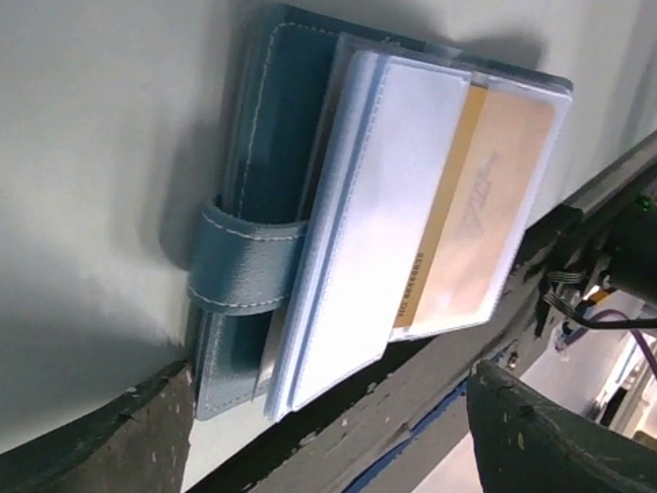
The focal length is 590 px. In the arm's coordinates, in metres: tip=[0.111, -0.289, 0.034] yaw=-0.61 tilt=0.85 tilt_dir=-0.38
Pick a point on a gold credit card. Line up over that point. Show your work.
Gold credit card: pixel (509, 120)
Where the gripper would land: (301, 355)
Error right in the image ≈ 0.104 m
Error up in the image ≈ 0.030 m
Image right, in the arm's axes = (cos(yaw), sin(yaw)) = (cos(-0.61), sin(-0.61)) = (0.820, -0.573)
Image up, in the arm's axes = (-sin(yaw), cos(yaw)) = (0.573, 0.820)
Move = error right * image right + error up * image up = 0.104 * (0.820, -0.573) + 0.030 * (0.573, 0.820) = (0.102, -0.035) m
Goal = tip + move = (0.111, -0.289) + (0.102, -0.035) = (0.213, -0.324) m
Length of the move = sqrt(0.102^2 + (-0.035)^2) = 0.108 m
Lined up before moving (within 0.02 m)? 0.108 >= 0.02, so no
